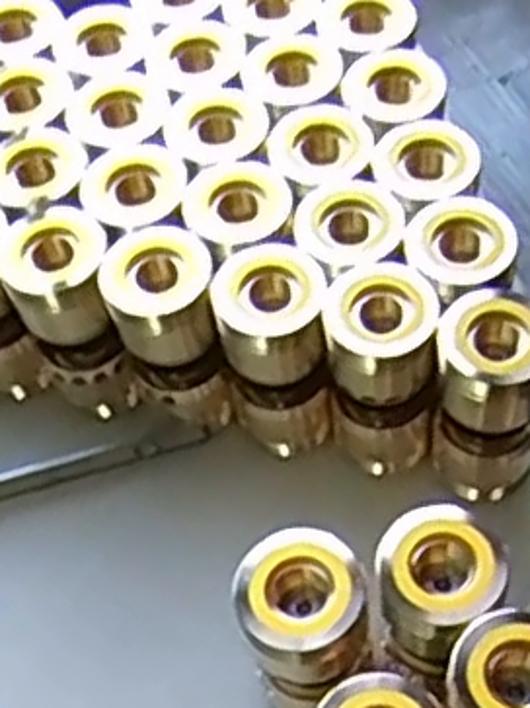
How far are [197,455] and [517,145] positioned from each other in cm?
22.8

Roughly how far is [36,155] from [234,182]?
0.082 meters

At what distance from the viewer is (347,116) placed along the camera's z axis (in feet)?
1.523

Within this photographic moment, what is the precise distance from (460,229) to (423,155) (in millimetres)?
45

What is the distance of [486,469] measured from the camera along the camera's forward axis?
44.2cm

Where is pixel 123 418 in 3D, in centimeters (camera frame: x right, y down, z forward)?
(-6.0, 2.8, 49.9)

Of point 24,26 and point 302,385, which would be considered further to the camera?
point 24,26

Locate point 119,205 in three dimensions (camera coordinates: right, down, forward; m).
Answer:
(-0.055, -0.056, 0.452)

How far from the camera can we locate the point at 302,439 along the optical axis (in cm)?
48.2

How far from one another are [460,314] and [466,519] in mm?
79

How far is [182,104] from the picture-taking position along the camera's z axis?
1.575 ft

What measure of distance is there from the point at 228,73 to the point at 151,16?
1.95 inches

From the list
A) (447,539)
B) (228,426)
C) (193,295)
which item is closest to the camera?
(447,539)

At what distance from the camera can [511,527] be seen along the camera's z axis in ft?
1.524

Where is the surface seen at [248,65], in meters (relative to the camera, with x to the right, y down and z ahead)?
(-0.006, -0.118, 0.487)

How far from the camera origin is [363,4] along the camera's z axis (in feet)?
1.627

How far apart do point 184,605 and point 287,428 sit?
83 millimetres

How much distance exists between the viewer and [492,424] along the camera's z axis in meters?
0.412

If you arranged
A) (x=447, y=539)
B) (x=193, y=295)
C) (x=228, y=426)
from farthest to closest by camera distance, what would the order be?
(x=228, y=426)
(x=193, y=295)
(x=447, y=539)

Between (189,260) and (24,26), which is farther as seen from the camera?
(24,26)

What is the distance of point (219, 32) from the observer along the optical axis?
0.502 meters

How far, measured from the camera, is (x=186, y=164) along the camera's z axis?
18.00 inches
